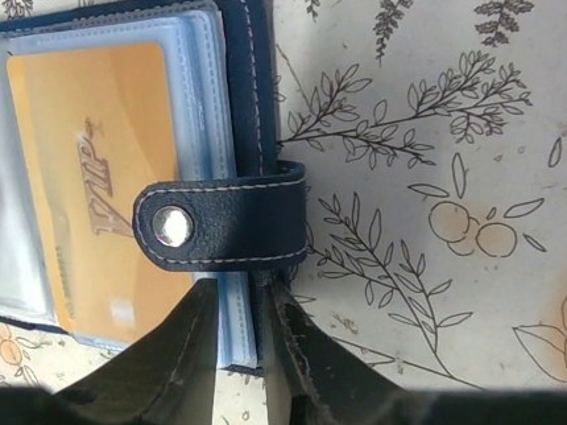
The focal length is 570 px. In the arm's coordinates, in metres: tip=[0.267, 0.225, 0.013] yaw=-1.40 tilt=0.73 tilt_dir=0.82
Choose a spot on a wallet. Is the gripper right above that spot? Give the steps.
Wallet: pixel (231, 203)
Where the gripper would land: (239, 293)
Gap right in the image ≈ 0.006 m
Gap up in the image ≈ 0.028 m
Image right, in the arm's axes = (cos(yaw), sin(yaw)) = (cos(-1.40), sin(-1.40)) = (0.170, -0.985)
Image up, in the arm's axes = (-sin(yaw), cos(yaw)) = (0.985, 0.170)
Move = gap right × image right + gap up × image up = 0.006 × (0.170, -0.985) + 0.028 × (0.985, 0.170) = (0.029, -0.001) m
Target = tip + move = (0.267, 0.225) + (0.029, -0.001) = (0.296, 0.224) m
Length of the move = √(0.029² + (-0.001)²) = 0.029 m
Lined up (within 0.02 m)? 0.029 ≥ 0.02, so no
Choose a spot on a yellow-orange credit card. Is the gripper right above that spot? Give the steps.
Yellow-orange credit card: pixel (91, 100)
Where the gripper would land: (239, 293)
Gap right in the image ≈ -0.041 m
Gap up in the image ≈ 0.048 m
Image right, in the arm's axes = (cos(yaw), sin(yaw)) = (cos(-1.40), sin(-1.40)) = (0.170, -0.985)
Image up, in the arm's axes = (-sin(yaw), cos(yaw)) = (0.985, 0.170)
Move = gap right × image right + gap up × image up = -0.041 × (0.170, -0.985) + 0.048 × (0.985, 0.170) = (0.040, 0.049) m
Target = tip + move = (0.267, 0.225) + (0.040, 0.049) = (0.307, 0.274) m
Length of the move = √(0.040² + 0.049²) = 0.063 m
Lined up (within 0.02 m)? 0.063 ≥ 0.02, so no
